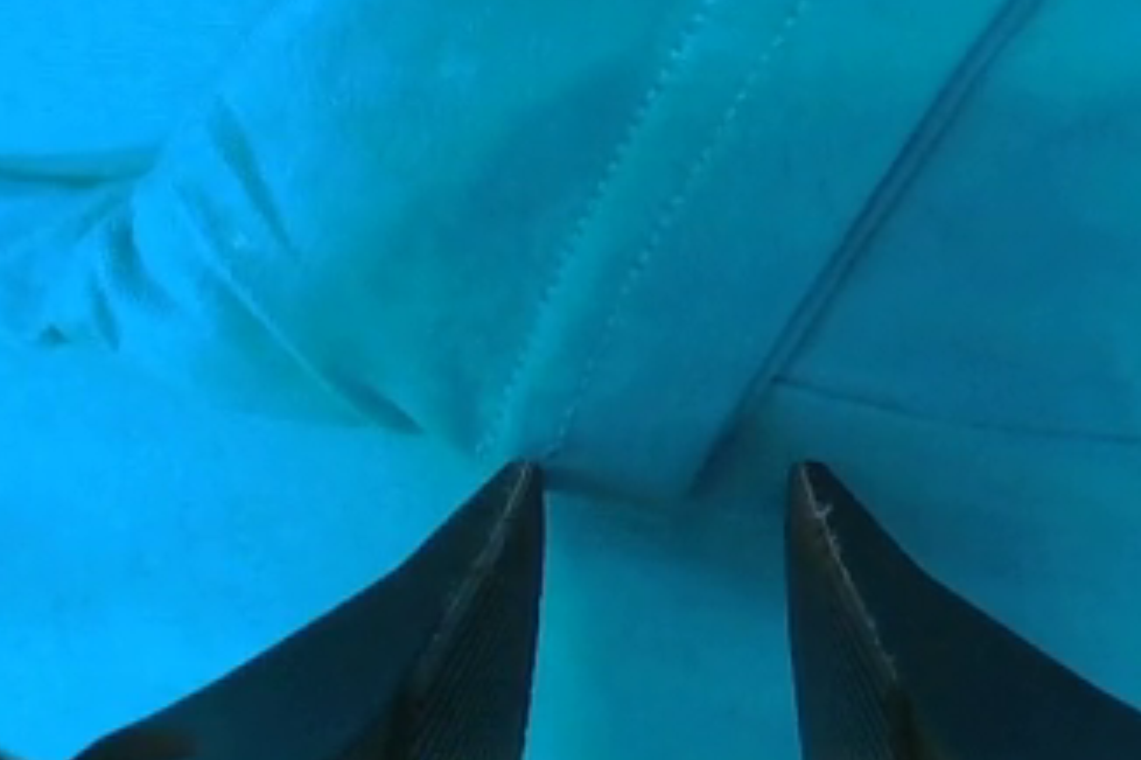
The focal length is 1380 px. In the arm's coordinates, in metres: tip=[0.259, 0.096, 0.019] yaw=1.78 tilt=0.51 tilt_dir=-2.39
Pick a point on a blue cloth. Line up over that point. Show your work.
Blue cloth: pixel (1072, 1)
Spot straight below the gripper: (670, 476)
Gap right in the picture ~ 0.037 m
Gap up in the picture ~ 0.054 m
Picture right, in the arm's axes = (cos(yaw), sin(yaw)) = (cos(1.78), sin(1.78)) = (-0.208, 0.978)
Picture up, in the arm's axes = (-sin(yaw), cos(yaw)) = (-0.978, -0.208)
Move = gap right * picture right + gap up * picture up = 0.037 * (-0.208, 0.978) + 0.054 * (-0.978, -0.208) = (-0.061, 0.025) m
New position = tip + move = (0.259, 0.096) + (-0.061, 0.025) = (0.198, 0.121) m
Distance to move = sqrt((-0.061)**2 + 0.025**2) = 0.066 m
Lined up before the move (within 0.02 m)? 0.066 >= 0.02, so no
